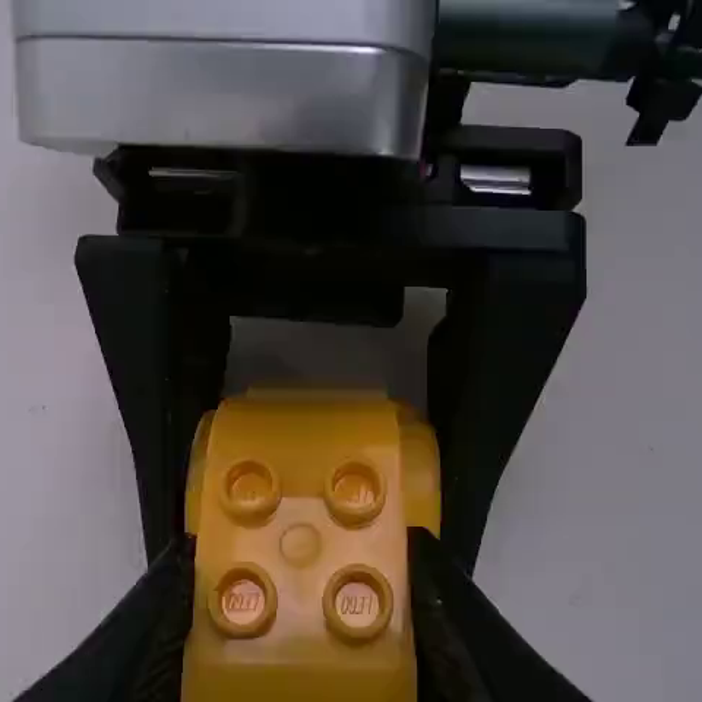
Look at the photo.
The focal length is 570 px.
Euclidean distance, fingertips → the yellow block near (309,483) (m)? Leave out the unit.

0.014

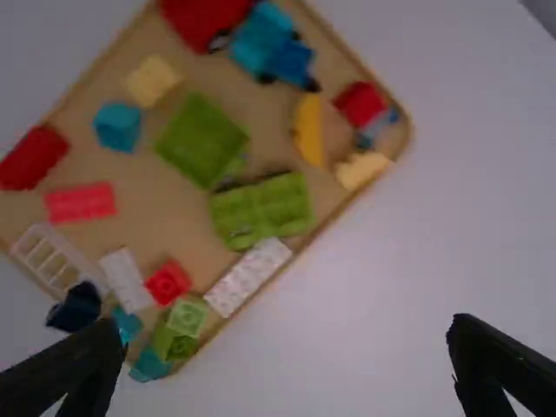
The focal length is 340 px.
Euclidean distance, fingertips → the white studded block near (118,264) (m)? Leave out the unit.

0.296

